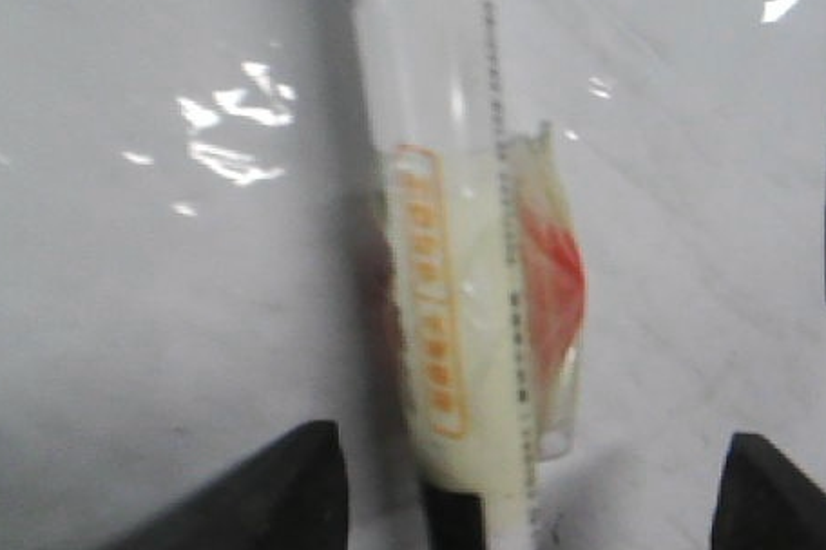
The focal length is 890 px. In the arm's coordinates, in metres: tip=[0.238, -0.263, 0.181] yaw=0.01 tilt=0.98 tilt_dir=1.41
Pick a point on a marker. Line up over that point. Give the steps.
Marker: pixel (450, 384)
Where the gripper would land: (529, 492)
Error right in the picture ~ -0.016 m
Error up in the picture ~ 0.004 m
Picture right, in the arm's axes = (cos(yaw), sin(yaw)) = (cos(0.01), sin(0.01)) = (1.000, 0.010)
Picture up, in the arm's axes = (-sin(yaw), cos(yaw)) = (-0.010, 1.000)
Move = error right * picture right + error up * picture up = -0.016 * (1.000, 0.010) + 0.004 * (-0.010, 1.000) = (-0.016, 0.004) m
New position = tip + move = (0.238, -0.263) + (-0.016, 0.004) = (0.222, -0.259) m
Distance to move = sqrt((-0.016)**2 + 0.004**2) = 0.016 m
Lined up already (within 0.02 m)? 0.016 < 0.02, so yes
